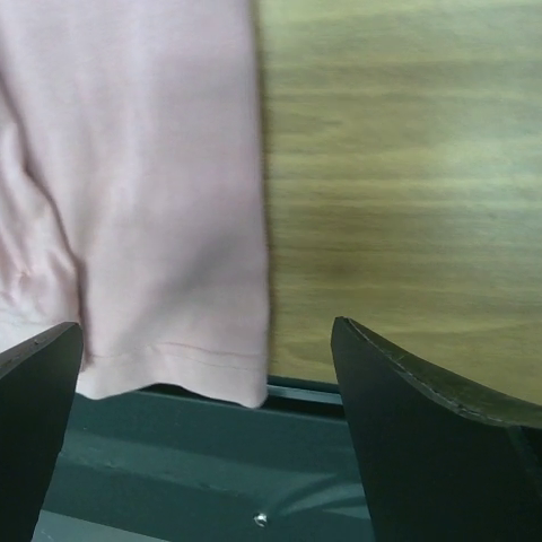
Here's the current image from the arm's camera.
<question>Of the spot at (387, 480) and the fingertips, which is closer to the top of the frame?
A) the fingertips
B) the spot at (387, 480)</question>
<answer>A)</answer>
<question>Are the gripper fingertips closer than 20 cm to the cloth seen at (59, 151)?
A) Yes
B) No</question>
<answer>A)</answer>
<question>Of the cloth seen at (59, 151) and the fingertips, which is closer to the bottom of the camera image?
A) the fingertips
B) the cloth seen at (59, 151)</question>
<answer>A)</answer>
